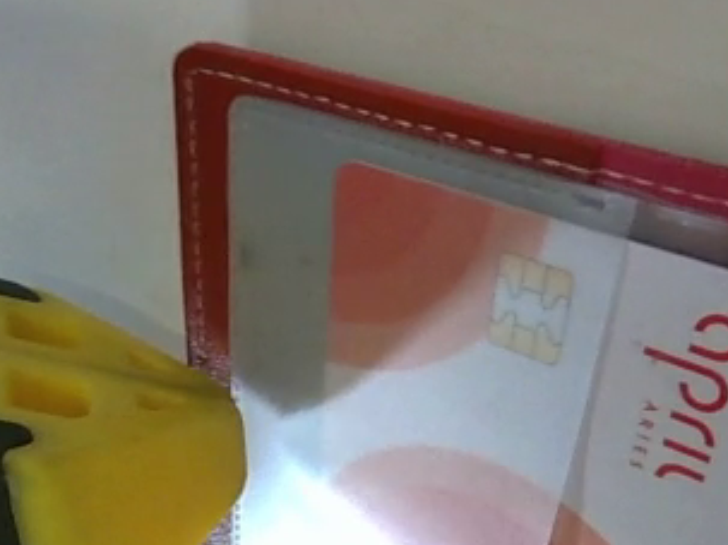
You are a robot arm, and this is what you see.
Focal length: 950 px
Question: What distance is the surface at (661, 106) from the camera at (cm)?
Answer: 9.4

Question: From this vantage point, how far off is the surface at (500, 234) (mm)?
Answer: 100

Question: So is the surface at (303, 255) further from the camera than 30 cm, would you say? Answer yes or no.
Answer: no

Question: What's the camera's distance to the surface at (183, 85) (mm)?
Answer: 130

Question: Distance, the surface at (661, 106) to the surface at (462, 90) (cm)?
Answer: 2.2

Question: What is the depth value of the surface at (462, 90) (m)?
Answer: 0.107

